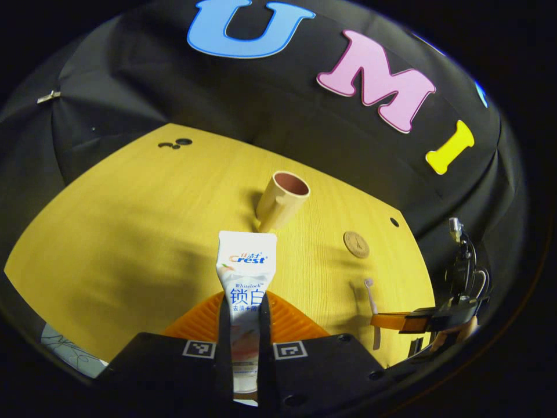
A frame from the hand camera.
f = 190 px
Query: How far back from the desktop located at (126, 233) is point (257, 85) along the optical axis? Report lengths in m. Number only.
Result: 0.199
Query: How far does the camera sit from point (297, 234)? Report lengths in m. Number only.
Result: 0.391
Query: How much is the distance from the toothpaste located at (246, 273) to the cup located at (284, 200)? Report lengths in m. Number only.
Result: 0.185
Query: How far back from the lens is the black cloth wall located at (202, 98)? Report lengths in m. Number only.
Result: 0.456
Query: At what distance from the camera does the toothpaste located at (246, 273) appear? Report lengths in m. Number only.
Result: 0.126
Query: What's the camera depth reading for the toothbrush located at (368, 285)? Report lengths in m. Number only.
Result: 0.323
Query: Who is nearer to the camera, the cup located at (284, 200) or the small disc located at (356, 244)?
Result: cup
